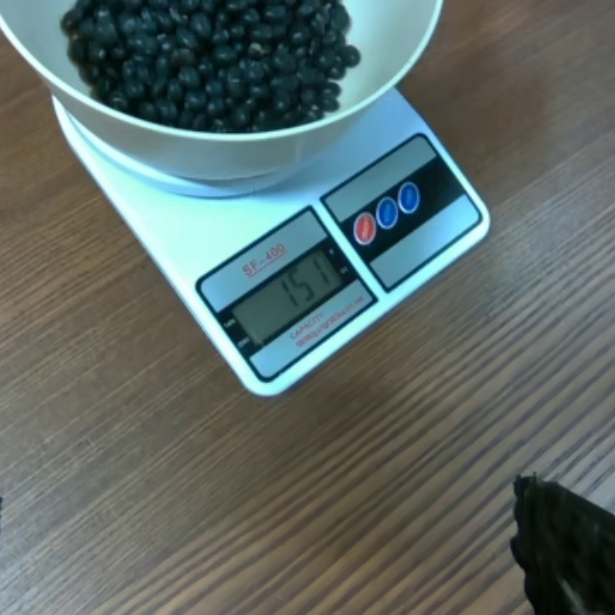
The bowl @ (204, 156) lies to the gripper's left.
To face the bowl head-on, the arm should shift in its camera frame up.
With respect to the gripper tips, the lateral displacement of the display is 1.9cm right.
